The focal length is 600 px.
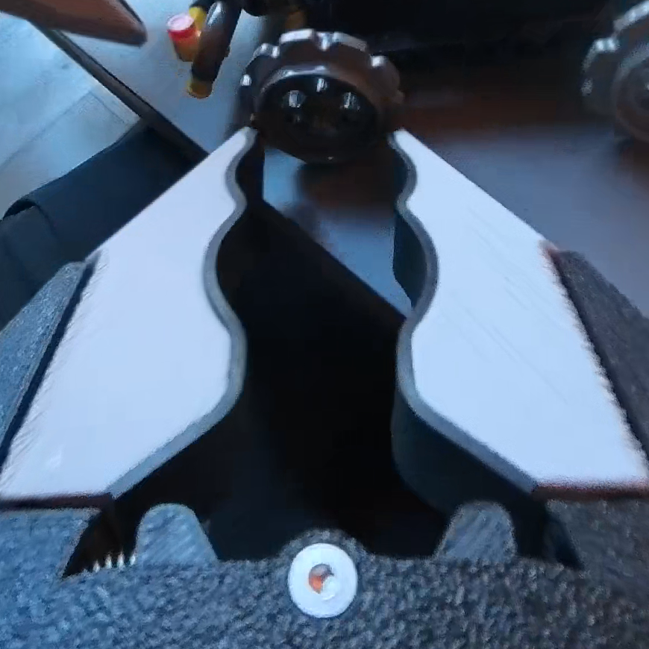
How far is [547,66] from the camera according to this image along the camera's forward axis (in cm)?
14.9

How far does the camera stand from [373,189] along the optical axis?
0.151m

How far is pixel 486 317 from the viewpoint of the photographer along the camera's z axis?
0.085m

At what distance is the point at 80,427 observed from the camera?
73 millimetres

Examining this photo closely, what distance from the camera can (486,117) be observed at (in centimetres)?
14.9

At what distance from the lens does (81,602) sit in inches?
2.22

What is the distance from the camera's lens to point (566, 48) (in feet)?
0.490

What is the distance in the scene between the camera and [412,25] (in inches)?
5.58
